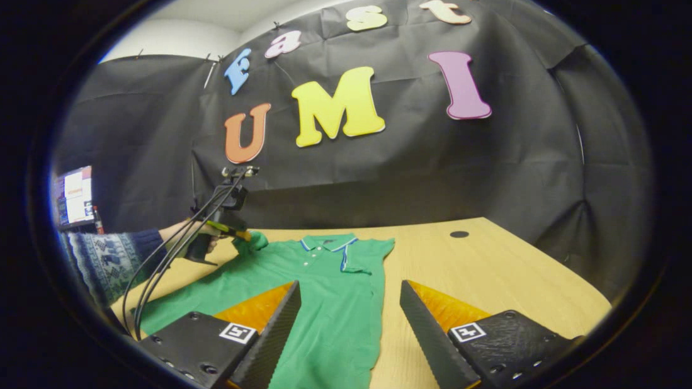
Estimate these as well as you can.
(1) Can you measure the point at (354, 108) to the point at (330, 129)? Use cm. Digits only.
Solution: 12.6
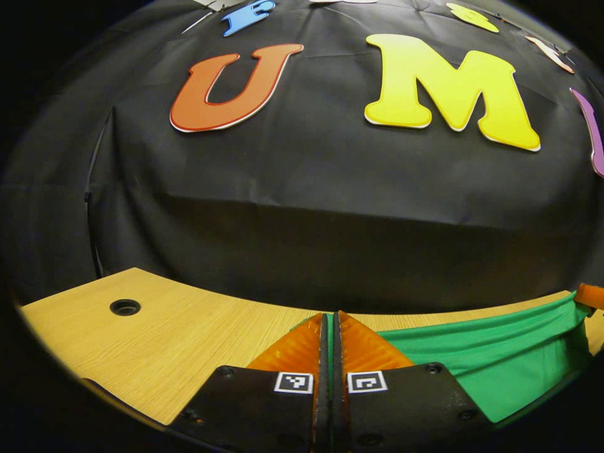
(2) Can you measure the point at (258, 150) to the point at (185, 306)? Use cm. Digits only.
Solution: 30.4
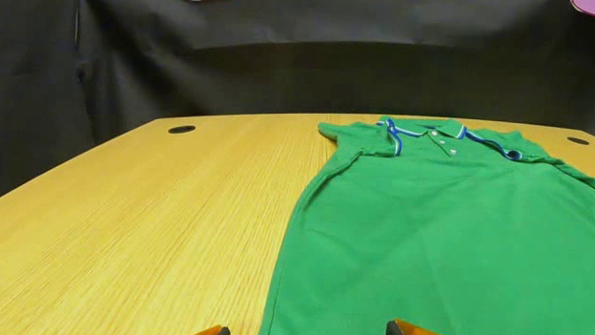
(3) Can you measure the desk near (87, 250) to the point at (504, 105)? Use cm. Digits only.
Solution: 79.9
